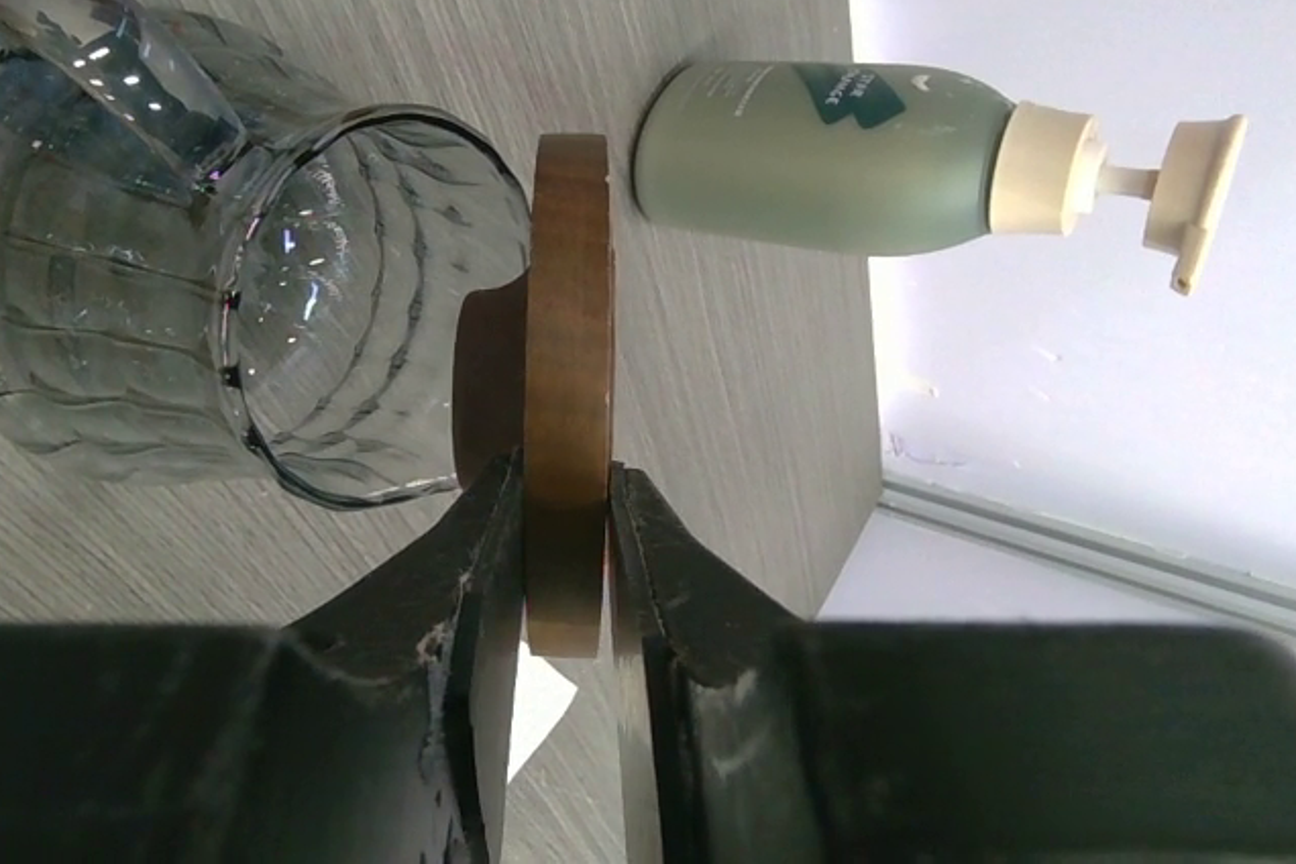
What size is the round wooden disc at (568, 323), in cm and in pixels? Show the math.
Physical span ≈ 8.3 cm
Edge pixels: (568, 135), (568, 659)
Apparent span = 659 - 135 = 524 px
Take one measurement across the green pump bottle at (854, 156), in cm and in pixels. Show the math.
Physical span ≈ 20.6 cm
Edge pixels: (636, 131), (1223, 199)
Apparent span = √((1223 - 636)² + (199 - 131)²) = 591 px
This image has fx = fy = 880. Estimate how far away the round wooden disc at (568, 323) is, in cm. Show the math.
Depth = focal length × physical span / apparent span = 880 × 8.3 / 524 = 13.9 cm
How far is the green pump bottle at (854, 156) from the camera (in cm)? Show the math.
Depth = focal length × physical span / apparent span = 880 × 20.6 / 591 = 30.7 cm
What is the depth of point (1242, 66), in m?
0.449
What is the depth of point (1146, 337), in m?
0.582
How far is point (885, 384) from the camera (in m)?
0.730
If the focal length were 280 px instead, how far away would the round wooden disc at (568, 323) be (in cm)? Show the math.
Depth = focal length × physical span / apparent span = 280 × 8.3 / 524 = 4.4 cm
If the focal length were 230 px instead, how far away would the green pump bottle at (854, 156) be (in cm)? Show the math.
Depth = focal length × physical span / apparent span = 230 × 20.6 / 591 = 8.0 cm
